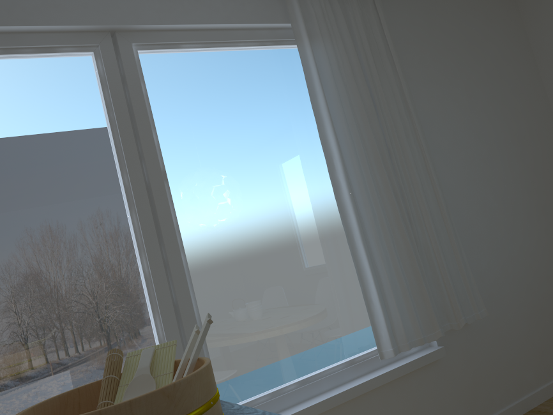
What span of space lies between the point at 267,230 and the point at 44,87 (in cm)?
124

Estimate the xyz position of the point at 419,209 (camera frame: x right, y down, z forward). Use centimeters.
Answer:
(81, 1, 317)

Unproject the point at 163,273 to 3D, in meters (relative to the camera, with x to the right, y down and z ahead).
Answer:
(-0.50, 0.29, 2.54)

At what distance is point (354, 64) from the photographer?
3153 mm

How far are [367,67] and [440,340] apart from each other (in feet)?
5.20

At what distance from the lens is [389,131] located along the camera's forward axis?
10.5 feet

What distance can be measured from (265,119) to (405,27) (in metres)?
1.22

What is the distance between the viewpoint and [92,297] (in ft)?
7.94

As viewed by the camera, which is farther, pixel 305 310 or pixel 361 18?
pixel 361 18

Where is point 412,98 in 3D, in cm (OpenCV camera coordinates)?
(81, -65, 333)

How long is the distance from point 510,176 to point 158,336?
2.51 meters

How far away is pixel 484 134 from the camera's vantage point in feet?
12.1

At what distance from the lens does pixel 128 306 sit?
248cm

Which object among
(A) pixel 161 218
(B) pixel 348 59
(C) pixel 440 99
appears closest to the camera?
(A) pixel 161 218

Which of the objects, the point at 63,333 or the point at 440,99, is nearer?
the point at 63,333

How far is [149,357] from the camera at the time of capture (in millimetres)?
1253

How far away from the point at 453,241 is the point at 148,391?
245cm

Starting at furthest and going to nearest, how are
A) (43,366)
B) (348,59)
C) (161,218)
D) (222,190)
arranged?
(348,59), (222,190), (161,218), (43,366)

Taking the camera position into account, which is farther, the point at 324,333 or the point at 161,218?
the point at 324,333

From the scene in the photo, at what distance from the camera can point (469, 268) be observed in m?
3.26

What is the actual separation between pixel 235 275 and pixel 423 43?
1974 mm

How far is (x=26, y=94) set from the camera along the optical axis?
96.2 inches

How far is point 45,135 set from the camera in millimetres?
2449
